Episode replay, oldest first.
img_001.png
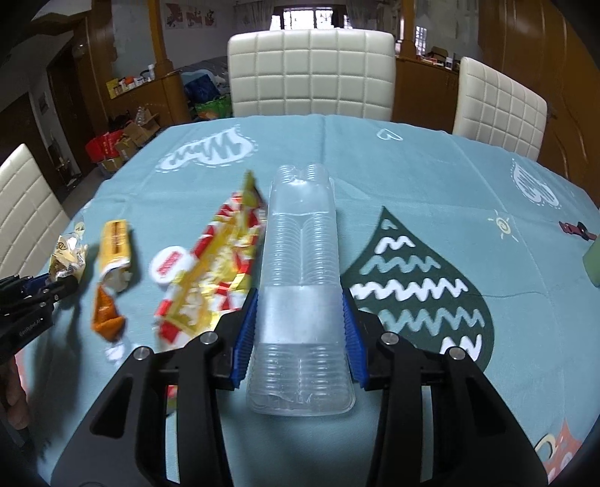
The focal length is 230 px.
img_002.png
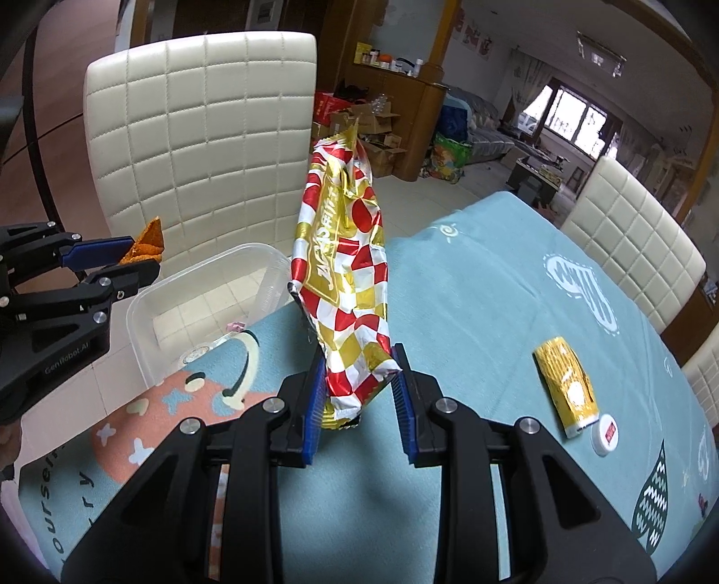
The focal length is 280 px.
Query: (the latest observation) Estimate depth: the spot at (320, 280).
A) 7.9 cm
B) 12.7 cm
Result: B
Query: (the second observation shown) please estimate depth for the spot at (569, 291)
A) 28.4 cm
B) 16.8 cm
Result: A
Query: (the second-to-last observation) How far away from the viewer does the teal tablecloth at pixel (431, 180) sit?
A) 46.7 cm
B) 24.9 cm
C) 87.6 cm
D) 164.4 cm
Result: B
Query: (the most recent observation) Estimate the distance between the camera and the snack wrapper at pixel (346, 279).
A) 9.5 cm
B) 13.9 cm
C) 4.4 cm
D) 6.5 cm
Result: B
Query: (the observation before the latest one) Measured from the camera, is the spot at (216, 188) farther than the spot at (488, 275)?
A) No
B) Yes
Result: B
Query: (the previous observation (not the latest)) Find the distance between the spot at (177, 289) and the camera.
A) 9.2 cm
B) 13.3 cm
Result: B
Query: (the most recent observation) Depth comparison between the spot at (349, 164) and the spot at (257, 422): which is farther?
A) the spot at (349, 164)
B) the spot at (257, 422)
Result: A
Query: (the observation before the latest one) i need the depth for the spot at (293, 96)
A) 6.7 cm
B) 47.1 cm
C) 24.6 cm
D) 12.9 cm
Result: B
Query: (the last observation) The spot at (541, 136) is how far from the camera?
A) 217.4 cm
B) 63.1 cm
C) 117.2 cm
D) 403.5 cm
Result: D
